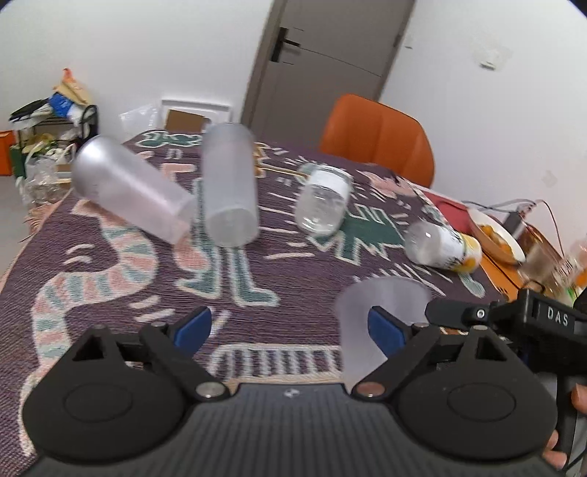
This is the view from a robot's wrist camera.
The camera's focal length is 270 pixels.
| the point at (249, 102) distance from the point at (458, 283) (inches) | 63 |
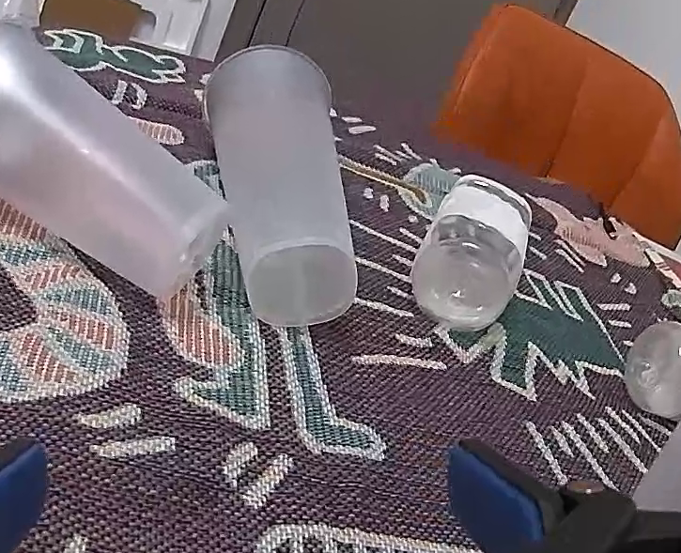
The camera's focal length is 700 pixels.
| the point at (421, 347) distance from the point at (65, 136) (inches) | 9 |
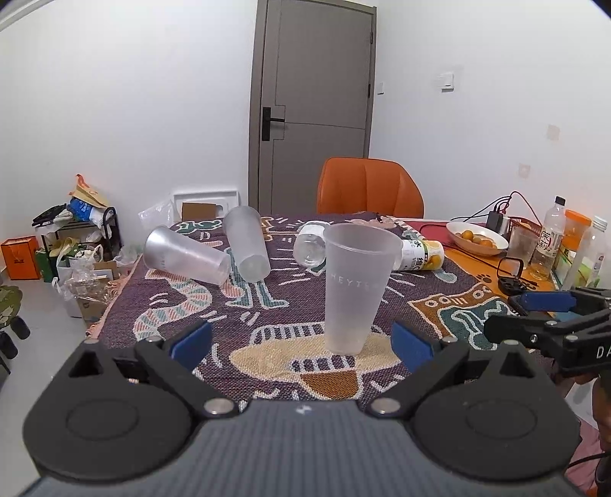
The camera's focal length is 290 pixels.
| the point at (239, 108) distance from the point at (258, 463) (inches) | 77 |
